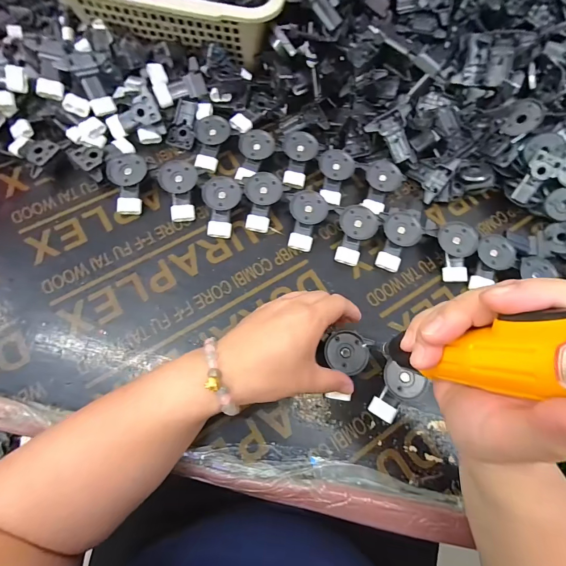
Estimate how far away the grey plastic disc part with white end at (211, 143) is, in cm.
41.0
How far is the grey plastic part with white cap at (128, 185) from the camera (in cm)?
38.5
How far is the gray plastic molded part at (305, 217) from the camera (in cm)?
38.6
